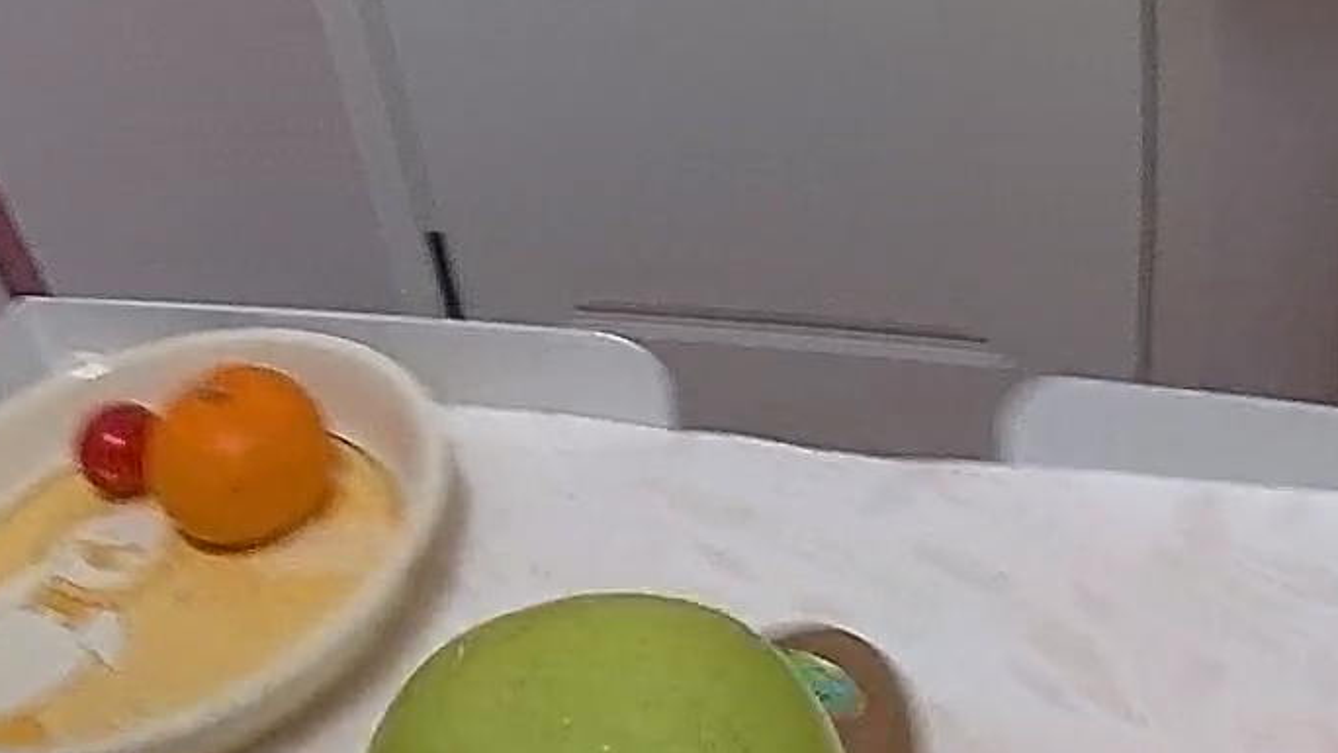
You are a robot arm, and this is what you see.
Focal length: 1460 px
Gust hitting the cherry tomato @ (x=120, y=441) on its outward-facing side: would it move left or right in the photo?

Right

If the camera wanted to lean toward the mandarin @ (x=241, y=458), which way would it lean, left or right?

Left

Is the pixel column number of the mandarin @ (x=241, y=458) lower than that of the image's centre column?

Yes

